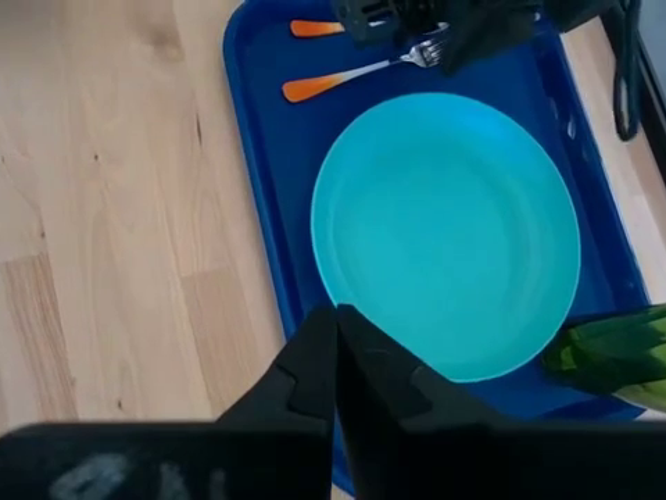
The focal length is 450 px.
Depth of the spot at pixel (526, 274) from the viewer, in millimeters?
approximately 415 millimeters

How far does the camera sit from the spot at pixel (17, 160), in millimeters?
approximately 333 millimeters

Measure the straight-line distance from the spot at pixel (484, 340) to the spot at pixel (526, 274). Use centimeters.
approximately 7.6 centimeters

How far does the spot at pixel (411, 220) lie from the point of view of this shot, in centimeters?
approximately 41.1 centimeters

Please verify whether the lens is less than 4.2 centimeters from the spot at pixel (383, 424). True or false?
false

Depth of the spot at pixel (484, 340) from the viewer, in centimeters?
approximately 38.9 centimeters

